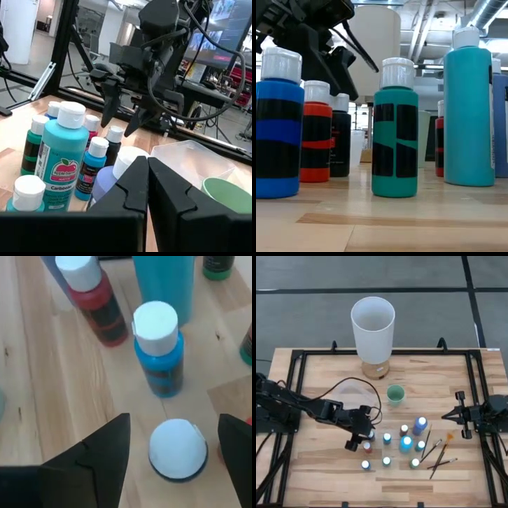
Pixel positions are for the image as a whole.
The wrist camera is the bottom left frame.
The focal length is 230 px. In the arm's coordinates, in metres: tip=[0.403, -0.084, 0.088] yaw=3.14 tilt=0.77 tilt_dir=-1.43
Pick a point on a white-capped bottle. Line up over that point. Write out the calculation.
White-capped bottle: at (176, 450)
Where the gripper would land: (181, 427)
Offset right in the image ≈ -0.003 m
Offset up in the image ≈ -0.011 m
Image right, in the arm's axes = (cos(yaw), sin(yaw)) = (cos(3.14), sin(3.14)) = (-1.000, 0.002)
Image up, in the arm's axes = (-sin(yaw), cos(yaw)) = (-0.002, -1.000)
Move = offset right × image right + offset up × image up = -0.003 × (-1.000, 0.002) + (-0.011) × (-0.002, -1.000) = (0.003, 0.011) m
Goal = tip + move = (0.403, -0.084) + (0.003, 0.011) = (0.406, -0.073) m
Length of the move = √(0.003² + 0.011²) = 0.011 m
Lined up already (within 0.02 m)? 0.011 < 0.02, so yes
